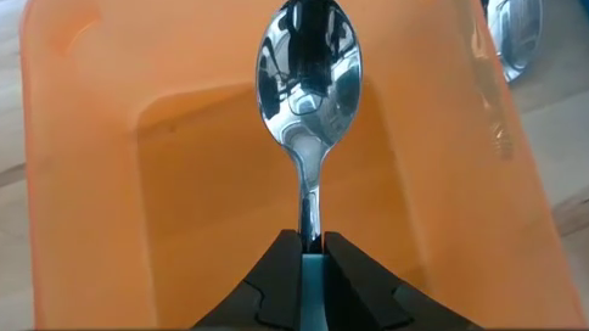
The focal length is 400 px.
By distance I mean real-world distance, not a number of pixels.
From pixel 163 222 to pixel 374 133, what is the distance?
96 mm

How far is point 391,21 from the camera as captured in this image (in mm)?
148

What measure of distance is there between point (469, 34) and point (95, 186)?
0.429ft

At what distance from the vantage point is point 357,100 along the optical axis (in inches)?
4.13

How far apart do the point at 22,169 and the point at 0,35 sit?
65mm

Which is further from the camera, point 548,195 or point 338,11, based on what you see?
point 548,195

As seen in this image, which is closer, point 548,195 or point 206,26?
point 206,26

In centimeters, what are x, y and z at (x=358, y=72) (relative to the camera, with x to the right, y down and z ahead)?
(1.6, -2.4, 10.4)

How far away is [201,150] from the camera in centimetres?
16.6

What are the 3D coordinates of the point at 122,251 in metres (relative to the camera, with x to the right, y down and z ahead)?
(-0.068, 0.034, 0.151)

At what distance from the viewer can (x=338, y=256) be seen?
0.287 feet

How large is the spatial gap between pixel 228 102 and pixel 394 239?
91mm

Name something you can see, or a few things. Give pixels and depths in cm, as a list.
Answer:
- translucent orange plastic bin (89, 175): 13.0 cm
- light-blue handle (314, 321): 8.9 cm

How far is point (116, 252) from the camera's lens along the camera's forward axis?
148mm

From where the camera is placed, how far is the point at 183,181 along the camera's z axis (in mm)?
162

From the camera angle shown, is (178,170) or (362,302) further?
(178,170)

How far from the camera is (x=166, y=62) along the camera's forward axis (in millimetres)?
153

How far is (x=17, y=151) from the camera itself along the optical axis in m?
0.159
